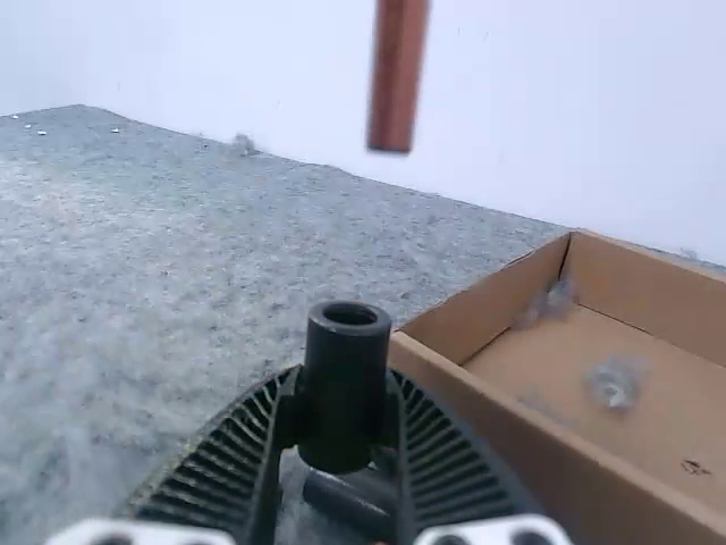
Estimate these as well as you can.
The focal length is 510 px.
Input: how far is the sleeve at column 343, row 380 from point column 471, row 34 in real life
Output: It's about 288 millimeters.
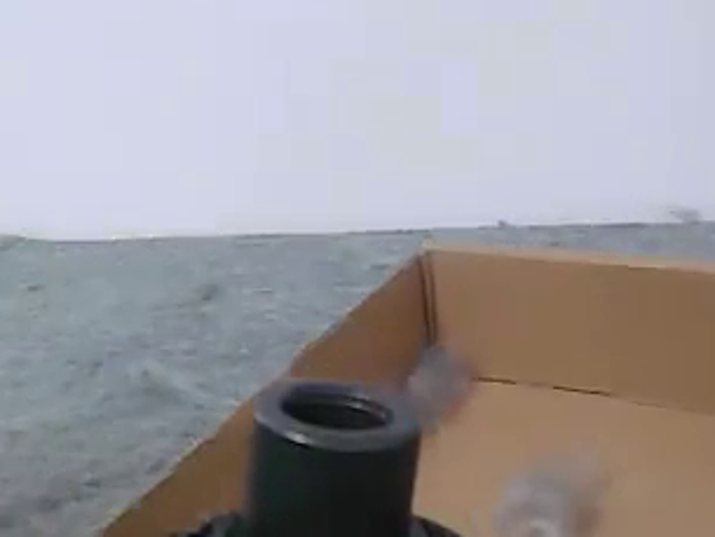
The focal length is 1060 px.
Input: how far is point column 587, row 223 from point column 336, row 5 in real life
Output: It's about 115 millimeters.
